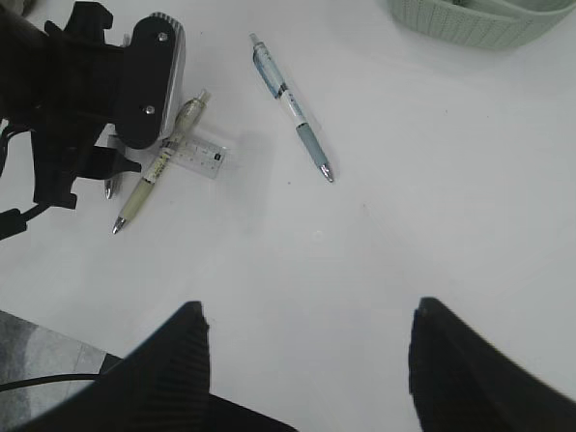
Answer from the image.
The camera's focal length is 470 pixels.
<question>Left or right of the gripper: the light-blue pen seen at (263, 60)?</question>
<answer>left</answer>
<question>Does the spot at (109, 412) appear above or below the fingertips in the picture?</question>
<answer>below</answer>
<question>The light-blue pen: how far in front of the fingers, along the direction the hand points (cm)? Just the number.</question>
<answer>33.8</answer>
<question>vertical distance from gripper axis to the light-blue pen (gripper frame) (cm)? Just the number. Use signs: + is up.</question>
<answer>2.3</answer>
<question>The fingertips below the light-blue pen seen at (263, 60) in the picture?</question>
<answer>yes</answer>
